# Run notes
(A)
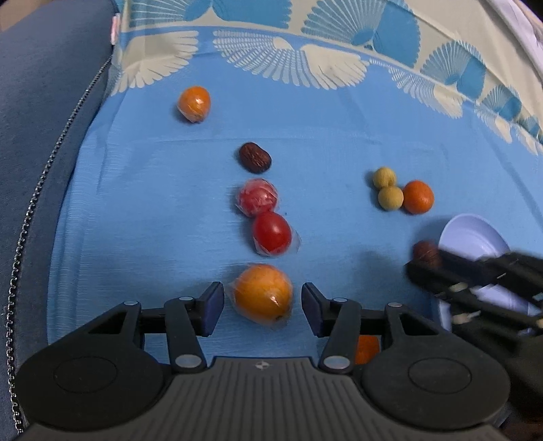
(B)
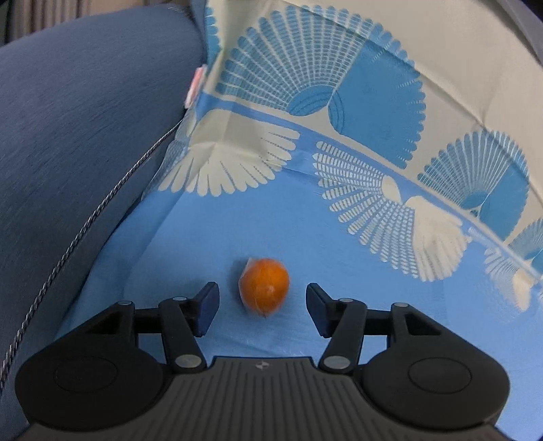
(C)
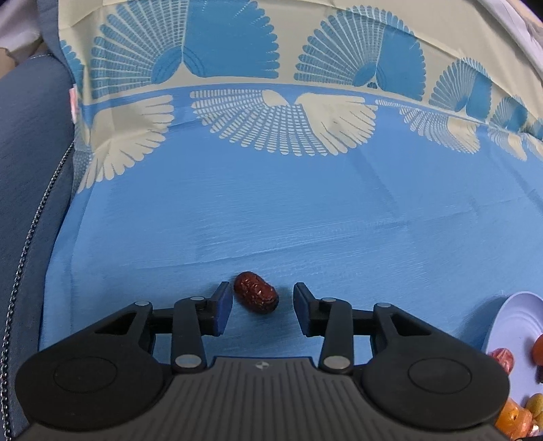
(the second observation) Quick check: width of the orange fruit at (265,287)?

I'd put it at 3.6 centimeters.

